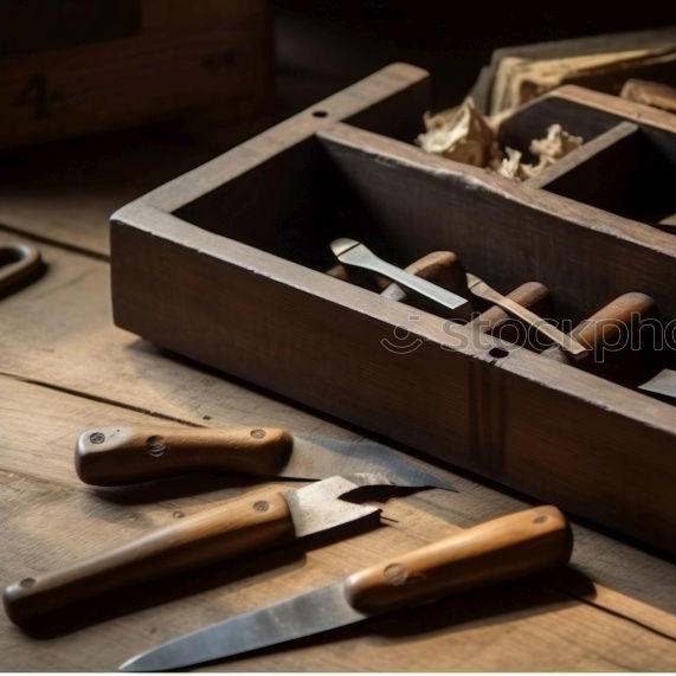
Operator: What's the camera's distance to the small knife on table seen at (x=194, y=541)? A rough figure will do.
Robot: I'd say 99 centimeters.
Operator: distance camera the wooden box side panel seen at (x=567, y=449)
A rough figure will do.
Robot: The depth is 101 centimeters.
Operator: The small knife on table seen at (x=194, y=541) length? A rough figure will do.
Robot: I make the small knife on table seen at (x=194, y=541) about 16 centimeters.
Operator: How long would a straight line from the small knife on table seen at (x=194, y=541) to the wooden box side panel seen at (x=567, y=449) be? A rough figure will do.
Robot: Close to 16 centimeters.
